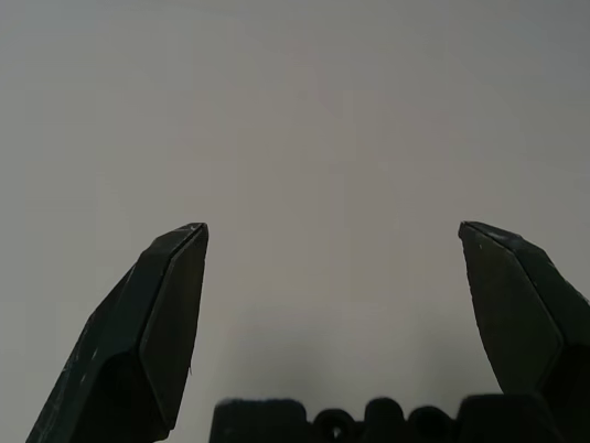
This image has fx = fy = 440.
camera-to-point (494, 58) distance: 396 mm.
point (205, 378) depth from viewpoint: 174 mm.
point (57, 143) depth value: 258 mm.
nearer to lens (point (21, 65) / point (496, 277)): Point (496, 277).
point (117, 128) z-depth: 273 mm.
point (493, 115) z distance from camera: 329 mm.
